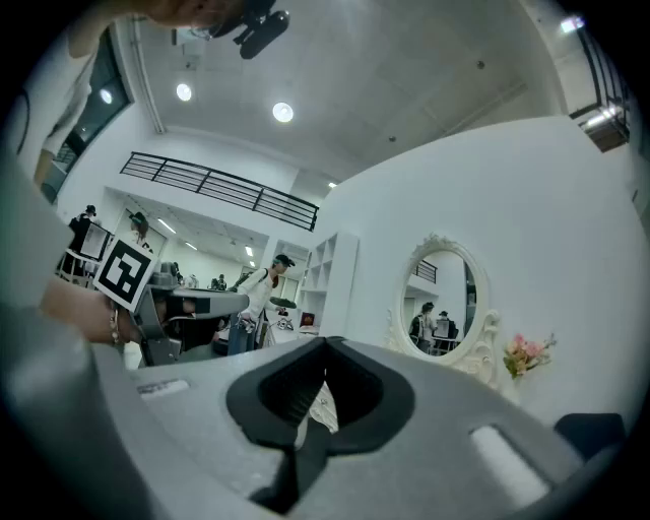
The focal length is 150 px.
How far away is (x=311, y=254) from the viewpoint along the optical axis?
2.308 meters

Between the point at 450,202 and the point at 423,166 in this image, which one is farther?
the point at 423,166

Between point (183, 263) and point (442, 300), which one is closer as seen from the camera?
point (442, 300)

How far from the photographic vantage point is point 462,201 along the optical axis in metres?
0.696

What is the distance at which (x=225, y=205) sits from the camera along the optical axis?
3.198m

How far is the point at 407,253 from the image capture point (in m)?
1.011

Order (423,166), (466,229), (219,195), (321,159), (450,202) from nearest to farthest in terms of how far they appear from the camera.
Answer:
(466,229) < (450,202) < (423,166) < (219,195) < (321,159)

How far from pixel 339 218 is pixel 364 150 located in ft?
11.105

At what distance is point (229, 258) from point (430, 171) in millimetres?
6178

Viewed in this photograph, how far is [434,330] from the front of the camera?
2.293 feet

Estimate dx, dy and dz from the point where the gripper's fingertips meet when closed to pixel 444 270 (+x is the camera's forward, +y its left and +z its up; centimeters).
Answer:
(64.6, -68.7, -1.4)

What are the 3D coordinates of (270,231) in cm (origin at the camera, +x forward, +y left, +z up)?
(350.0, 131.9, 66.9)

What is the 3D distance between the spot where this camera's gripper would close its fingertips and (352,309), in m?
1.369

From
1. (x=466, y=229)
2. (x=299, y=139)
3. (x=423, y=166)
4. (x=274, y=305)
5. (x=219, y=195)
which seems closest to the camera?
(x=466, y=229)

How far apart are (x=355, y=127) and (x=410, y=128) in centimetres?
157.4

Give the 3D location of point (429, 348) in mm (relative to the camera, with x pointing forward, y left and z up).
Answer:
(677, -566, -494)

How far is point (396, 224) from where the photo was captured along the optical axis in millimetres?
1197

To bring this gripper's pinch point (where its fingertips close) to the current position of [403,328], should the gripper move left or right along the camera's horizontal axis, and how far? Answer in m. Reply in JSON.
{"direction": "right", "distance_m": 0.480}

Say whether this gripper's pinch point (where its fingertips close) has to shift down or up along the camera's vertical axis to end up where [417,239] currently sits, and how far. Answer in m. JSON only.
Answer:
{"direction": "up", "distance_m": 0.190}

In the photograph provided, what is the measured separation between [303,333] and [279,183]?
4.107 metres

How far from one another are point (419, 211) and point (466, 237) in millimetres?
429

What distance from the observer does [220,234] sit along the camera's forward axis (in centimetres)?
391.2

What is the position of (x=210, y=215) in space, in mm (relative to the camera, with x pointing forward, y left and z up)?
(3013, 2688, 1010)

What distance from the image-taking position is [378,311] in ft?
3.569

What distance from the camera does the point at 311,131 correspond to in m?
3.661

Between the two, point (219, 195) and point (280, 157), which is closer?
point (219, 195)

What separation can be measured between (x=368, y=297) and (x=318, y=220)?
2.625m
